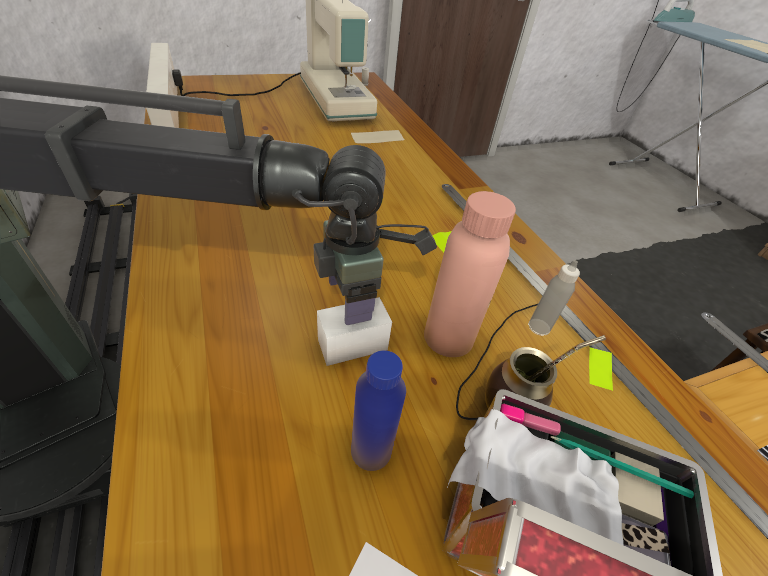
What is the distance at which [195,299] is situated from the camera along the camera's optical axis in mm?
677

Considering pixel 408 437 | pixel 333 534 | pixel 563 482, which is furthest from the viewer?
pixel 408 437

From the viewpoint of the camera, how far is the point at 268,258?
0.77m

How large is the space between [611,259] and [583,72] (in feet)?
5.11

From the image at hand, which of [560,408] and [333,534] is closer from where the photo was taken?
[333,534]

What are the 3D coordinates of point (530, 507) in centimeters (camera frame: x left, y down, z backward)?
(-8.4, 12.6, -23.1)

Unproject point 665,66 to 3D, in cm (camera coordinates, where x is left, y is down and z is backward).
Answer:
(-209.7, -165.0, -300.6)

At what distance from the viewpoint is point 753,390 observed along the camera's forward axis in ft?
2.18

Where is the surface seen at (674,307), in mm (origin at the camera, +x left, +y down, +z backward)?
(-1395, 94, -1938)

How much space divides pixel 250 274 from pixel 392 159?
0.56 m

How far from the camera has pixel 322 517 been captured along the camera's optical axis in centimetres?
46.0

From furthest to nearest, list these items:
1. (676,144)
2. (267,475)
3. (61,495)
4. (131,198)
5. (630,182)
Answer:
(676,144)
(630,182)
(131,198)
(61,495)
(267,475)

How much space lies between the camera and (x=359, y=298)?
526 millimetres

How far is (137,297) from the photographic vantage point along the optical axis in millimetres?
668

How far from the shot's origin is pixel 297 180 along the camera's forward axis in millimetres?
429

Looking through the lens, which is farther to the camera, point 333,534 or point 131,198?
point 131,198

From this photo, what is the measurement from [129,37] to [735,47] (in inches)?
121.44

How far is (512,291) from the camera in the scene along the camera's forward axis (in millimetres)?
763

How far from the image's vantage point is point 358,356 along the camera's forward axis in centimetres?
62.0

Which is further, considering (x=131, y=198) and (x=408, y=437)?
(x=131, y=198)

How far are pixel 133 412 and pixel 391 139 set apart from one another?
95.8 centimetres

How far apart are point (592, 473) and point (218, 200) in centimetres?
48.6

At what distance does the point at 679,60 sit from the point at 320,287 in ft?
11.60
